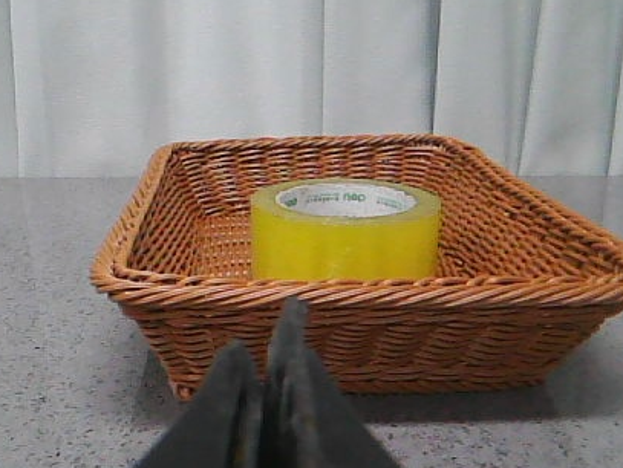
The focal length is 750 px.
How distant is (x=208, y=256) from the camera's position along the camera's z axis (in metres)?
0.508

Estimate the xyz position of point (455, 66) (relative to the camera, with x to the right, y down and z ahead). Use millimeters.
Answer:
(144, -168, 762)

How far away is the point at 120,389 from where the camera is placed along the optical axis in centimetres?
34.9

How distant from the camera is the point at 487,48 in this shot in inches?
29.97

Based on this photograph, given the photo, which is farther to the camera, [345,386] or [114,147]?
[114,147]

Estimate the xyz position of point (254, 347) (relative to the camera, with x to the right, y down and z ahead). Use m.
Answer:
(-0.024, 0.048, 0.313)

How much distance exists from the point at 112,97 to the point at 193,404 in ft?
2.305

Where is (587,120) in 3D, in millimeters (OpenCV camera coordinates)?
(288, -119, 806)

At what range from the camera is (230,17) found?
73.8cm

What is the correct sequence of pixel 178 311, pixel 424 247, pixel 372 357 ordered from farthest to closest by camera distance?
pixel 424 247 → pixel 372 357 → pixel 178 311

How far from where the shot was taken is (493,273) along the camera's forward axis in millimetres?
440

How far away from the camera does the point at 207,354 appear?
1.034ft

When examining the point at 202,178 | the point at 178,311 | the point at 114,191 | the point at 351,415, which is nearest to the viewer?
the point at 351,415

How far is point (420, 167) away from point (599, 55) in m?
0.301

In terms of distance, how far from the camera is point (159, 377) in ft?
1.183

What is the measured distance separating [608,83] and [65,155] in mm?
569

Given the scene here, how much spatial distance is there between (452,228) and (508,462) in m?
0.243

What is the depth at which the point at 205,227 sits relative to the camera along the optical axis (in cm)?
57.4

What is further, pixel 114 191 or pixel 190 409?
pixel 114 191

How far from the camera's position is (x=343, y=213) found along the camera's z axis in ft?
1.574

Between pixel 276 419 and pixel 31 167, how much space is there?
2.404ft

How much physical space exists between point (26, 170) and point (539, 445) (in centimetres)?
62.1

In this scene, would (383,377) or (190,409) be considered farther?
(383,377)
